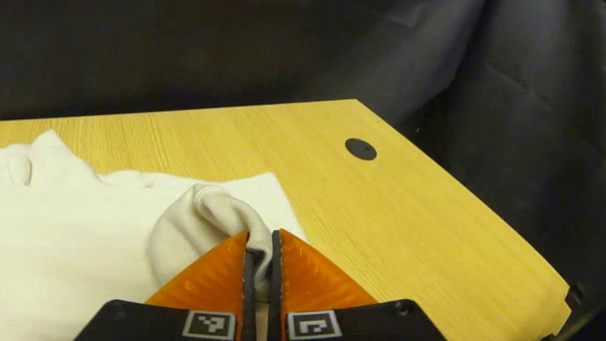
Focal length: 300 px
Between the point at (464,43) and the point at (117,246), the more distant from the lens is the point at (464,43).
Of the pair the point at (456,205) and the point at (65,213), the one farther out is the point at (456,205).
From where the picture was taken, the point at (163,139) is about 315mm away.
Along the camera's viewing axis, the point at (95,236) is 191mm out.
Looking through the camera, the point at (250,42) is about 345mm away.
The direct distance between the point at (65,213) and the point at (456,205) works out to 490mm.
